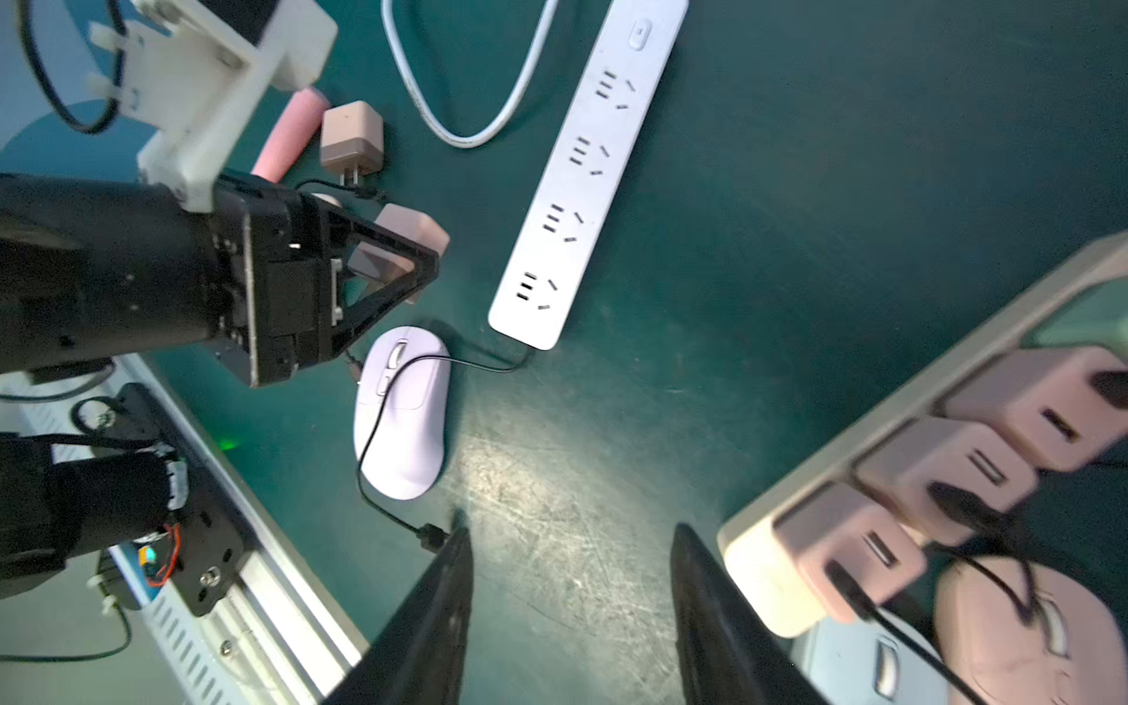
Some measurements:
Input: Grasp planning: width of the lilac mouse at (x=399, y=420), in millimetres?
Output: 61 millimetres.
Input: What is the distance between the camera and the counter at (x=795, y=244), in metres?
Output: 0.237 metres.
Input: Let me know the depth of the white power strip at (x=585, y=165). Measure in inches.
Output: 9.7 inches.
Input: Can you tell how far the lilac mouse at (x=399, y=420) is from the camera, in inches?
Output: 10.1 inches.
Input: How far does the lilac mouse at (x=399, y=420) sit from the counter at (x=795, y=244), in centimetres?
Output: 26.7 centimetres.
